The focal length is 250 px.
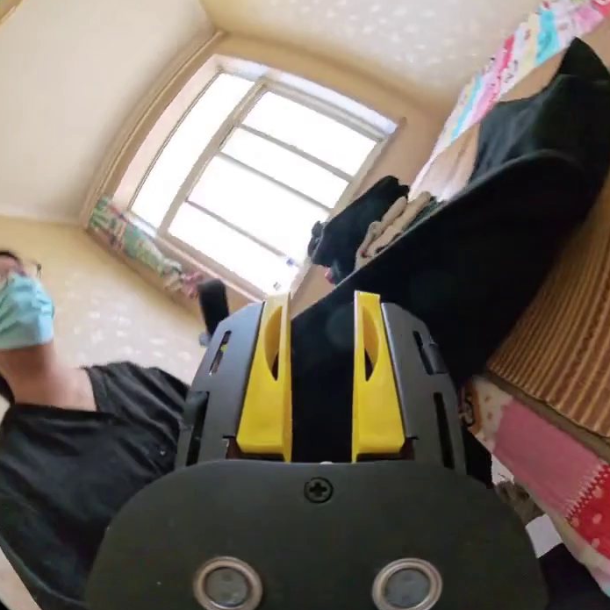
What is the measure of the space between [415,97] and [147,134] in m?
2.34

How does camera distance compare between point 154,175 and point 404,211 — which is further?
point 154,175

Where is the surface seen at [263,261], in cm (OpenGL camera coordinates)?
(-33.0, 34.1, -193.2)

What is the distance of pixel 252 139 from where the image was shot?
1858 mm

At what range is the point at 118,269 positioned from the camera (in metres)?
1.67

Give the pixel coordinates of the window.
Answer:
[257,197]

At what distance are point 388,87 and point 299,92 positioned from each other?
783 mm

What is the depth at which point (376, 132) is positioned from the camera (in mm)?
1705

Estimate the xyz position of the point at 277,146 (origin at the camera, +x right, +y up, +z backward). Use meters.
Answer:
(-0.243, 1.348, -1.843)

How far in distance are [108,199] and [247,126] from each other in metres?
1.44

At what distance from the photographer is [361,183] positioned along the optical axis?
163.2cm

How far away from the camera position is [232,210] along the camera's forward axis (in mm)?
1932

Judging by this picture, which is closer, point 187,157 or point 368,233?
point 368,233

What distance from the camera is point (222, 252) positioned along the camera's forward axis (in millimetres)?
1969

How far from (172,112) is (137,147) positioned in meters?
0.48

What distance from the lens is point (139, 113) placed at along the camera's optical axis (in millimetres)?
1610

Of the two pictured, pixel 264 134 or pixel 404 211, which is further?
pixel 264 134

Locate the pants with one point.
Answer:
[502,223]

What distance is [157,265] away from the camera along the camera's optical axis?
5.531ft
